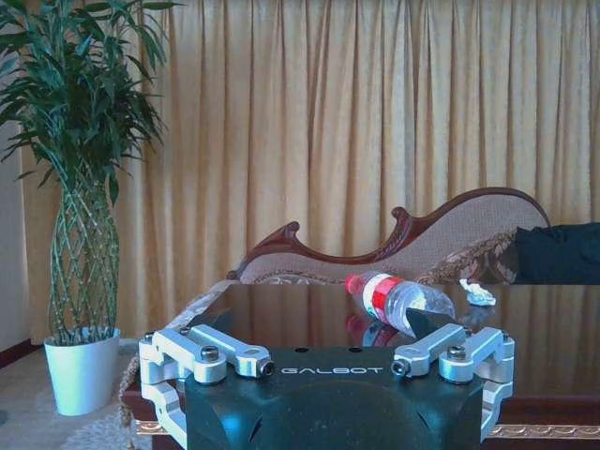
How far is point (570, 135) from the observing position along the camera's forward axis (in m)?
2.432

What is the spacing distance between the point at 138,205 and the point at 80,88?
2.911ft

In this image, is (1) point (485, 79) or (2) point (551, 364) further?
(1) point (485, 79)

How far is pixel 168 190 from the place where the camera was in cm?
235.7

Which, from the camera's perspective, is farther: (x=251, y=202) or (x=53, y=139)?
(x=251, y=202)

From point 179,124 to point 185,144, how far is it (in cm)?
13.5

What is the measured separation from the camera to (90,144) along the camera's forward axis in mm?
1666

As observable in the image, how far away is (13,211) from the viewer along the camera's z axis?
2269mm

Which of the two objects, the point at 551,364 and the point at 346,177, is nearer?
the point at 551,364

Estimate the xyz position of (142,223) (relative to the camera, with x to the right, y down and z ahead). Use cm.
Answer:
(-104.3, -4.1, 235.1)

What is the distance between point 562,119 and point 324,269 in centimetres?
196.4

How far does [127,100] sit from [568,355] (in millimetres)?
1886

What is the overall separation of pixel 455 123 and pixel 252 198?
142.3 centimetres

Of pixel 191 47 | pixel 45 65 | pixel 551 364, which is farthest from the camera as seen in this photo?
pixel 191 47

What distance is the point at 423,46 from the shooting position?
2391 mm

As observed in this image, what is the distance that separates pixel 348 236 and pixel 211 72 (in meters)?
1.376

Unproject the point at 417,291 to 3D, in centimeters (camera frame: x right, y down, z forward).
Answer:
(13.4, 7.2, 43.6)

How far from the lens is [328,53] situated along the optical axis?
7.768ft

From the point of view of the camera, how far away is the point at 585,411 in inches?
12.42

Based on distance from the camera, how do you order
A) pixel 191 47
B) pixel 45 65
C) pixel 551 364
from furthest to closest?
pixel 191 47
pixel 45 65
pixel 551 364

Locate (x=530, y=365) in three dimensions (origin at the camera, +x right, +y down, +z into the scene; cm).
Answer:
(23.1, 13.9, 37.5)

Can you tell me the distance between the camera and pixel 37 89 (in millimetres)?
1549

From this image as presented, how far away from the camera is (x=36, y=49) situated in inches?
61.89
